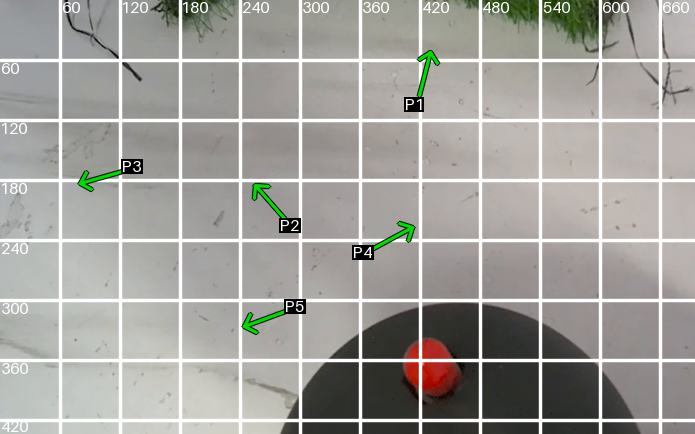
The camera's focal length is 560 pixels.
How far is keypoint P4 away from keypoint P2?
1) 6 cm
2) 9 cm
2)

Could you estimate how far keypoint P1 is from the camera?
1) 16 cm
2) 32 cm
2)

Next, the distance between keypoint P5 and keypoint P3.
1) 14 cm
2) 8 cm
1)

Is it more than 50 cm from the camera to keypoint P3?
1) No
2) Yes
1)

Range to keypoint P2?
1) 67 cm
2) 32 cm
2)

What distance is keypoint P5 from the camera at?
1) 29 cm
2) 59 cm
1)

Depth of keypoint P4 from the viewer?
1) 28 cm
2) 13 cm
1)

